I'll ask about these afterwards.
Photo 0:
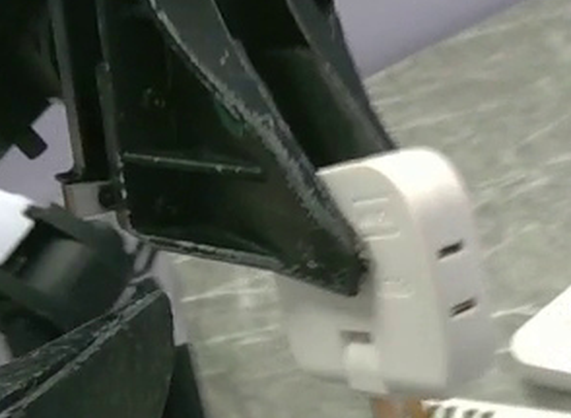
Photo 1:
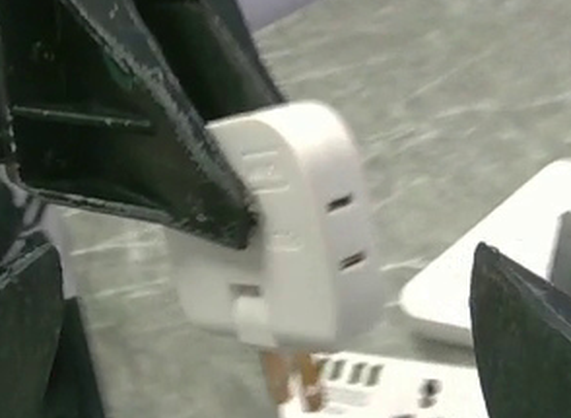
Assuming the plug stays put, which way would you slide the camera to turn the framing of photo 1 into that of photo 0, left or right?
Left
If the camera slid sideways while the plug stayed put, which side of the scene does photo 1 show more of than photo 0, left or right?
Right
